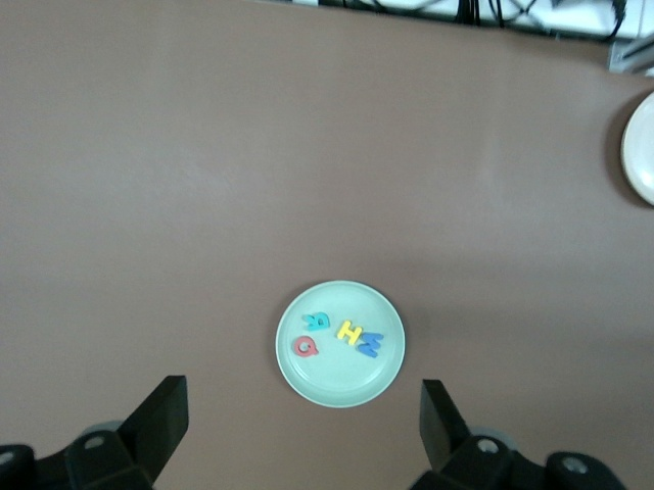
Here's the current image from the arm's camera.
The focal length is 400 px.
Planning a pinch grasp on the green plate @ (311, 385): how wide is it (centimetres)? 20.0 centimetres
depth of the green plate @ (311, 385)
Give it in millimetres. 625 millimetres
